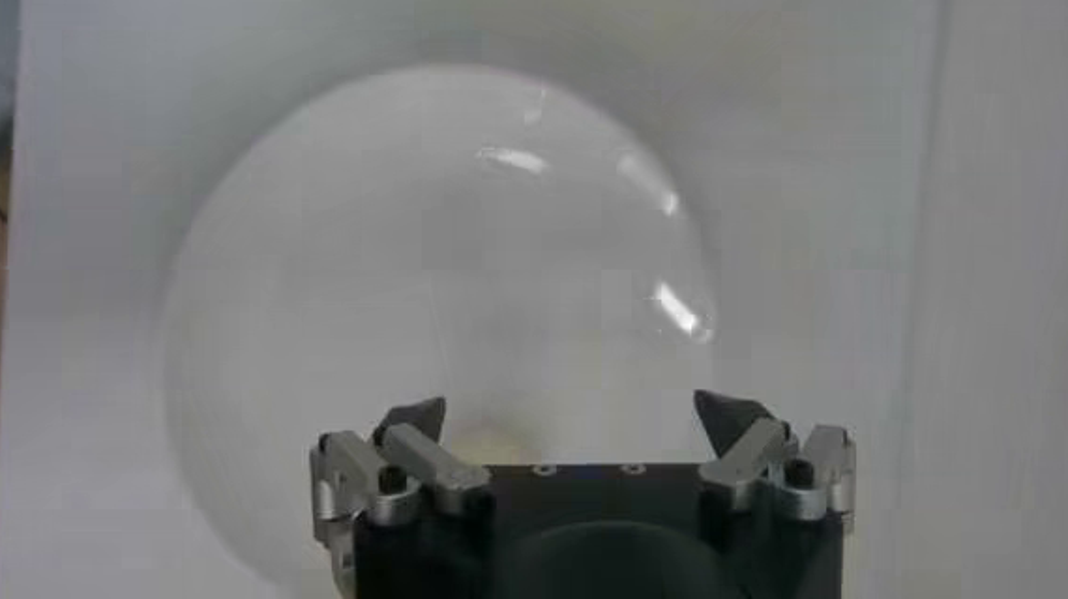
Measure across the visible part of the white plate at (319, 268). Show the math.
Physical span ≈ 30.6 cm
Opposite edges: (170, 403), (686, 211)
Apparent span = √((686 − 170)² + (403 − 211)²) = 551 px
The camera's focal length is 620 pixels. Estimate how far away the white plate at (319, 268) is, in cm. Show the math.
Distance from the camera = focal length × physical span / apparent span = 620 × 30.6 / 551 = 34.4 cm
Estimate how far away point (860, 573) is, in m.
0.485
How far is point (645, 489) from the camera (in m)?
0.157
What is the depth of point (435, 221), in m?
0.354
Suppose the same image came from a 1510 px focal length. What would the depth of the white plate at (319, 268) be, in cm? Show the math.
Distance from the camera = focal length × physical span / apparent span = 1510 × 30.6 / 551 = 83.9 cm
